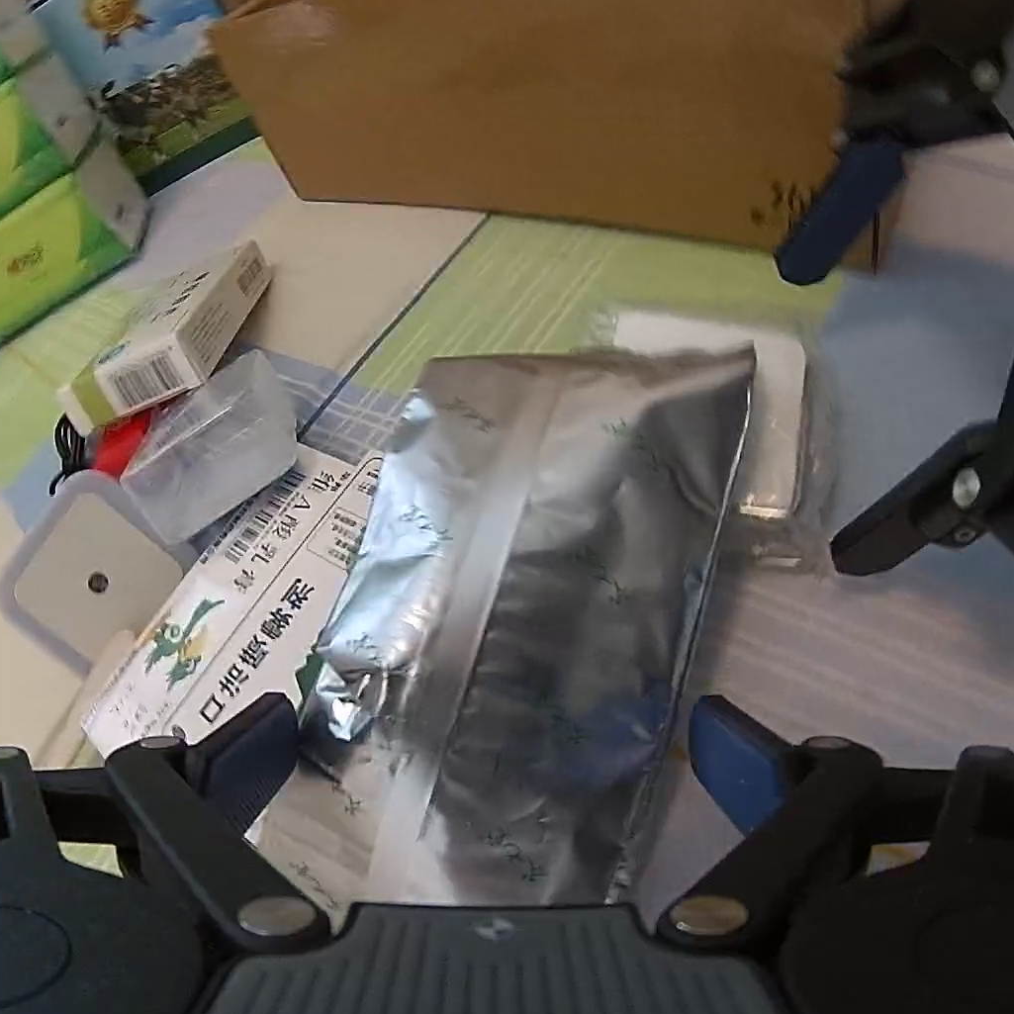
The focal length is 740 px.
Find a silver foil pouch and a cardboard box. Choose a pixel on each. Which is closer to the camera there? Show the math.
Silver foil pouch: pixel (506, 644), depth: about 14.5 cm
Cardboard box: pixel (588, 58), depth: about 22.6 cm
Comparison: 14.5 < 22.6
Answer: silver foil pouch
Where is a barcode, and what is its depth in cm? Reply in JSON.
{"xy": [148, 380], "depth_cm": 27.4}
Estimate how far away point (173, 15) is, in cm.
41.2
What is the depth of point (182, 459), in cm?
24.5
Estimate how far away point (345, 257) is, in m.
0.35
